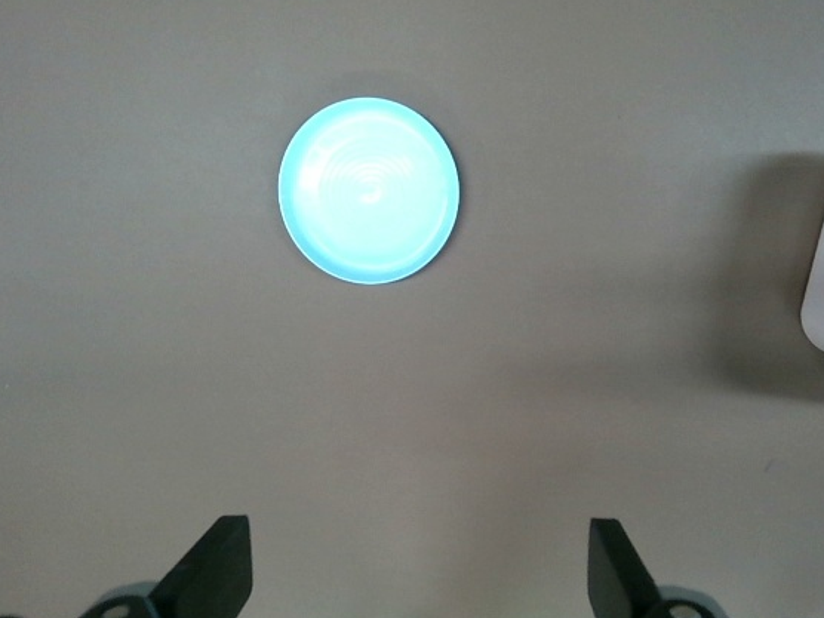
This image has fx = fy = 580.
I'd like to know the width of the blue plate at <369, 193>. (in m) Leave out the unit.

0.187

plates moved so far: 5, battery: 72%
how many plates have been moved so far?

5 plates have been moved so far.

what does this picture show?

a shiny light blue round plate on a plain greyish surface, with two dark gripper fingers at the bottom edge.

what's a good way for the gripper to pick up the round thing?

line the fingers up over its rim and pinch the edge gently.

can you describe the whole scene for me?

a plain grey-beige surface takes up most of the view, with a bright light blue disc-like plate sitting above the middle. two black gripper fingers poke in from the bottom, and part of a white object with a rounded corner shows at the right edge next to a soft shadow.

